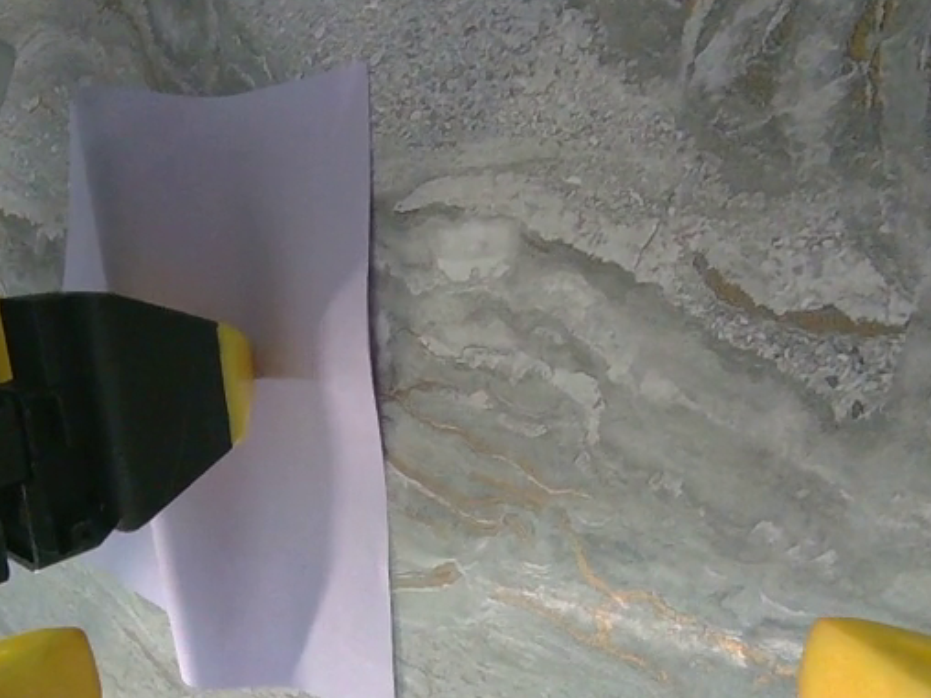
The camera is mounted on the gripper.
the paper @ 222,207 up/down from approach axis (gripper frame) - up by 2.6 centimetres
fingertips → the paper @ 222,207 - 18.3 centimetres
